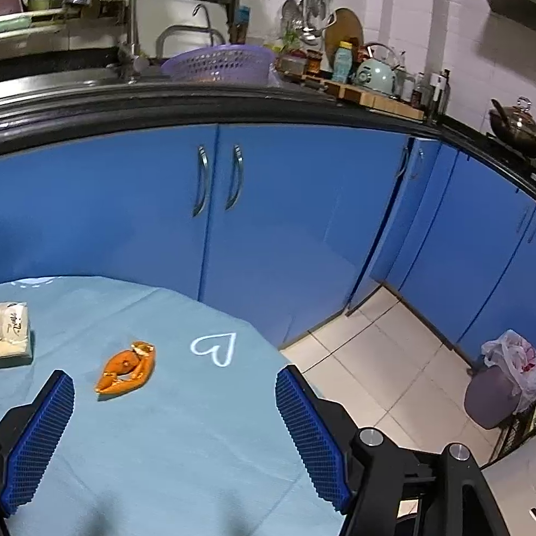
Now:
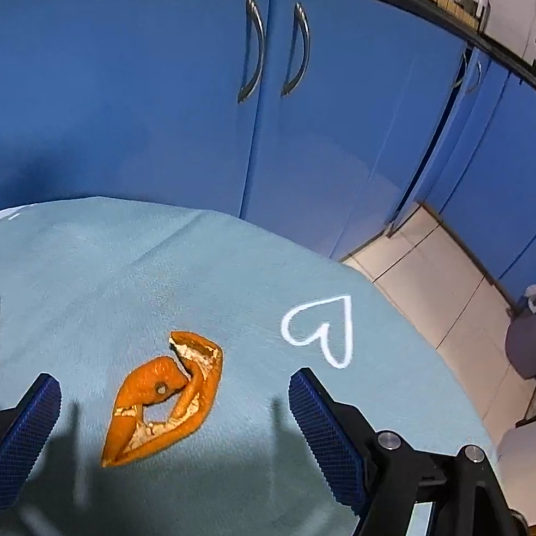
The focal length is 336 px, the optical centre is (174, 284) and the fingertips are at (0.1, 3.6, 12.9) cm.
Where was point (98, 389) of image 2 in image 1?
[92, 369]
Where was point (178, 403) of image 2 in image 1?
[134, 372]
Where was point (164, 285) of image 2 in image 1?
[131, 323]
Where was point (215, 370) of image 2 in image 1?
[151, 356]
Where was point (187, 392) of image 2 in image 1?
[138, 366]
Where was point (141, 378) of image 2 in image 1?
[117, 359]
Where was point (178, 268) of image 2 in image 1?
[139, 315]
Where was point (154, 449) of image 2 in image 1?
[121, 390]
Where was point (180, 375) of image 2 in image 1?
[135, 359]
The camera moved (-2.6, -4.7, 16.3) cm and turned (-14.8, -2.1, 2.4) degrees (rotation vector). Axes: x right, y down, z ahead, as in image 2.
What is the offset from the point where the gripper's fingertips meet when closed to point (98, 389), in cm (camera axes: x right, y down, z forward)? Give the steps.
Match in image 1: (92, 369)
Lens distortion: small
Corrected for the turn = (92, 369) rotated by (14.8, 2.1, -2.4) degrees = (109, 283)
Disparity in y = 283 - 389 = -106 px
Pixels from centre = 283 - 284 = -1 px
Depth = (focal length × move down - pixels from centre × move ahead) / disparity = (336 × (-4.7) - (-1) × 16.3) / (-106) = (-1579.2 - (-16.3)) / (-106) = -1562.9 / (-106) = 14.7 cm
Right of the camera ≈ -3.5 cm
Down from the camera ≈ 4.8 cm
Offset = (right, down, depth) - fingertips = (-3.5, 4.8, 14.7) - (0.1, 3.6, 12.9) = (-3.6, 1.2, 1.8) cm
Between the fingers? maybe
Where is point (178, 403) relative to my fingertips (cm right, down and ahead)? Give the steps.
Match in image 1: (134, 372)
Lens distortion: small
Corrected for the turn = (134, 372) rotated by (14.8, 2.1, -2.4) degrees = (149, 284)
Disparity in y = 284 - 403 = -119 px
Pixels from centre = 284 - 284 = 0 px
Depth = (focal length × move down - pixels from centre × move ahead) / disparity = (336 × (-4.7) - 0 × 16.3) / (-119) = (-1579.2 - 0) / (-119) = -1579.2 / (-119) = 13.3 cm
Right of the camera ≈ 0.2 cm
Down from the camera ≈ 4.9 cm
Offset = (right, down, depth) - fingertips = (0.2, 4.9, 13.3) - (0.1, 3.6, 12.9) = (0.1, 1.3, 0.4) cm
Between the fingers? maybe
